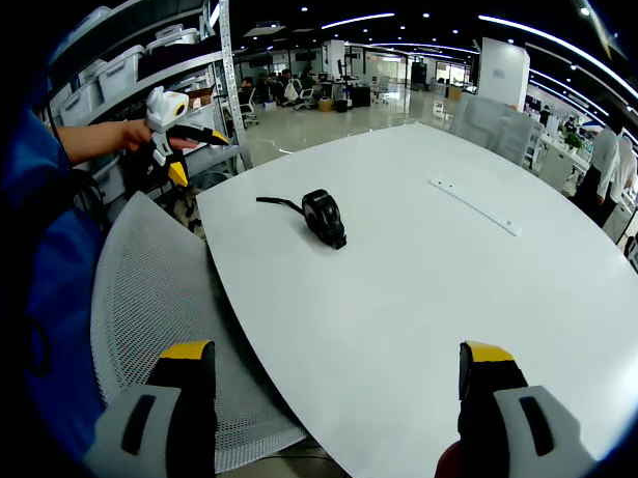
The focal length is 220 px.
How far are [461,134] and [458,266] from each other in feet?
3.342

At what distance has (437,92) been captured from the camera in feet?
14.512

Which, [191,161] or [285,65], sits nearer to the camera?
[191,161]

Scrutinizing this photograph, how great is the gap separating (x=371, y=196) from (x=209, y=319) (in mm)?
437

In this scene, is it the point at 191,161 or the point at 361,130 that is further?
the point at 361,130

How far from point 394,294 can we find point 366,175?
38.1 cm

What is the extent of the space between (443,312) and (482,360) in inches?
9.81

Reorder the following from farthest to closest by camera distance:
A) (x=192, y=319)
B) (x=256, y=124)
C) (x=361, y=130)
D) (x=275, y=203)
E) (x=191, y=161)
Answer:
(x=256, y=124) → (x=361, y=130) → (x=191, y=161) → (x=275, y=203) → (x=192, y=319)

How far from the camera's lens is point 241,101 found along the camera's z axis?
3.766 metres

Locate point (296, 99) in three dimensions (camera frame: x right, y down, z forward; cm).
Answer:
(-61.3, -350.3, 470.2)

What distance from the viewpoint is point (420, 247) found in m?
0.388

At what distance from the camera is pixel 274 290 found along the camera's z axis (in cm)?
35.2

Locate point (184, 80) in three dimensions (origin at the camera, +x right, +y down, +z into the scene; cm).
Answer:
(-128.6, -147.9, 136.0)

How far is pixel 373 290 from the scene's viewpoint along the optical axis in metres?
0.334

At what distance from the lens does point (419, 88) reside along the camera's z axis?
4.707 m

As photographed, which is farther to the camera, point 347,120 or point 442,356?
point 347,120

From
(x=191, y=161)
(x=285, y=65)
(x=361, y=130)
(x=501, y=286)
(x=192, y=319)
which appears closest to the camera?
(x=192, y=319)

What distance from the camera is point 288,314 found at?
1.044ft

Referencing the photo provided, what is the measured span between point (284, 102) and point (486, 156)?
5.529 m

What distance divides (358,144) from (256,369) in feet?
2.591

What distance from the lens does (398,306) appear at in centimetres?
30.8

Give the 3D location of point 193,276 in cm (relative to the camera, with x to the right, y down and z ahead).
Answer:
(-22.6, 6.6, 34.7)

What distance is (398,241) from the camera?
40.5 cm
